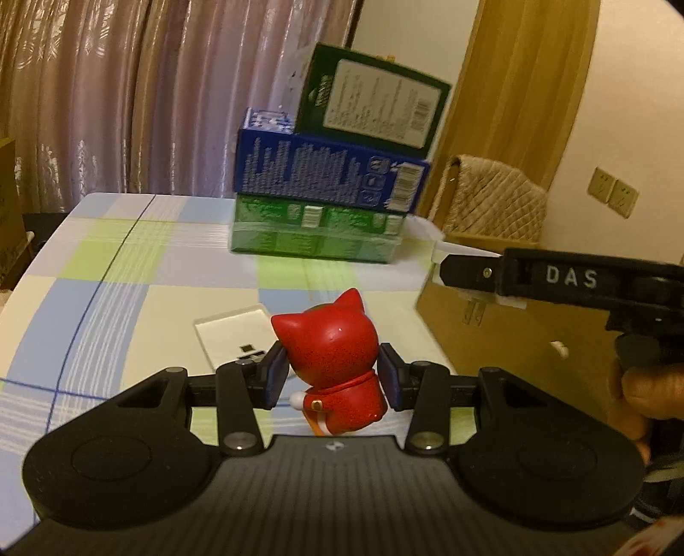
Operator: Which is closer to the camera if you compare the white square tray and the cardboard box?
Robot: Between the white square tray and the cardboard box, the one closer to the camera is the cardboard box.
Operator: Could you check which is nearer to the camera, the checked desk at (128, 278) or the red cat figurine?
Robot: Looking at the checked desk and the red cat figurine, what sits nearer the lens is the red cat figurine.
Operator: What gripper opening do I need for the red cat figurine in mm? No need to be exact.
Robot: The real-world width of the red cat figurine is close to 38 mm.
